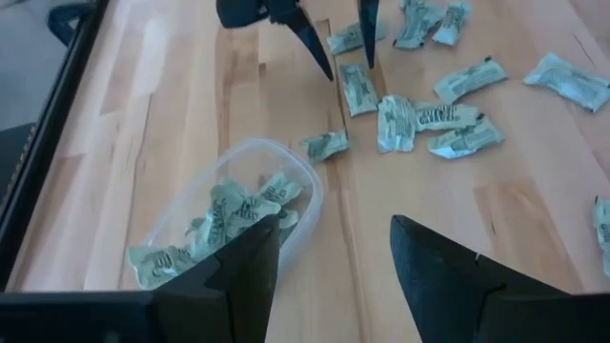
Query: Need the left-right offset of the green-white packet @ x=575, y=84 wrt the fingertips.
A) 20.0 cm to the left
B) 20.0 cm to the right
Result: B)
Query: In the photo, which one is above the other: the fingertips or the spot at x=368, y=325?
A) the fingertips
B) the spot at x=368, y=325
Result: A)
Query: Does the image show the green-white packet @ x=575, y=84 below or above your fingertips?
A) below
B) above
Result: B)
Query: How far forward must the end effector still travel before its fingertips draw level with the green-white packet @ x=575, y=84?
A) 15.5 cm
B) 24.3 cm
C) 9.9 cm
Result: A)
